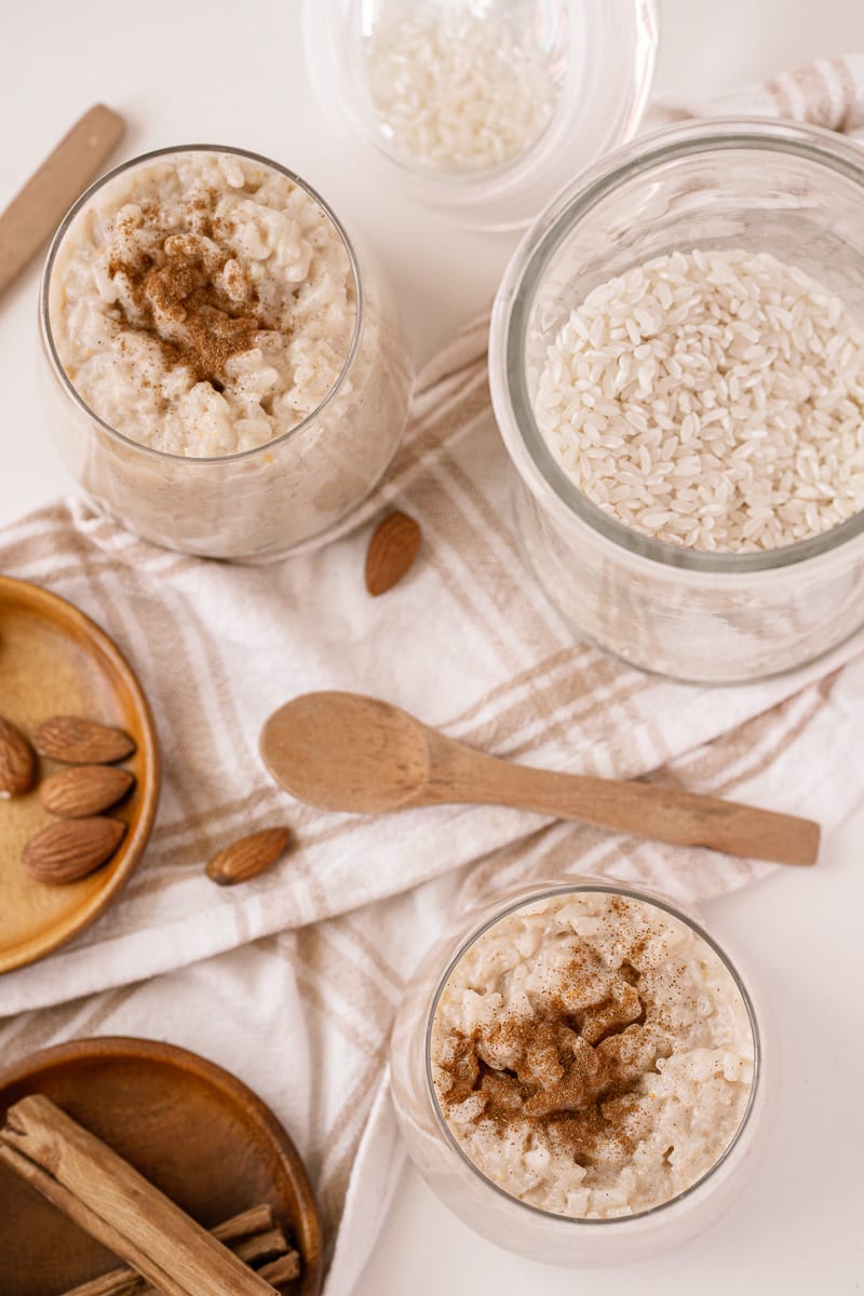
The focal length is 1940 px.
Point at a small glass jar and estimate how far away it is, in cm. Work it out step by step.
Location: (268, 471)
Opposite edges: (58, 451), (408, 401)
Span in the image = sqrt((408 - 58)**2 + (451 - 401)**2) = 354 px
Actual span ~ 8.4 cm
Distance from the camera = focal length * actual span / span in the image = 1940 * 8.4 / 354 = 46.0 cm
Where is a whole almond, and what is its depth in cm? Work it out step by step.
Location: (71, 849)
Opposite edges: (25, 867), (124, 828)
Span in the image = sqrt((124 - 25)**2 + (867 - 828)**2) = 106 px
Actual span ~ 2.7 cm
Distance from the camera = focal length * actual span / span in the image = 1940 * 2.7 / 106 = 49.4 cm
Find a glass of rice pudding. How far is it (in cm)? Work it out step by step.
Location: (219, 355)
Opposite edges: (142, 157), (297, 545)
Span in the image = sqrt((297 - 142)**2 + (545 - 157)**2) = 418 px
Actual span ~ 9.7 cm
Distance from the camera = focal length * actual span / span in the image = 1940 * 9.7 / 418 = 45.0 cm
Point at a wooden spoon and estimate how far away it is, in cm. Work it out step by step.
Location: (450, 770)
Opposite edges: (260, 734), (817, 844)
Span in the image = sqrt((817 - 260)**2 + (844 - 734)**2) = 568 px
Actual span ~ 14.2 cm
Distance from the camera = focal length * actual span / span in the image = 1940 * 14.2 / 568 = 48.5 cm
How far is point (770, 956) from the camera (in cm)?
49.1
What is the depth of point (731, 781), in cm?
49.5
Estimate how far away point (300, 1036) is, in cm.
49.1
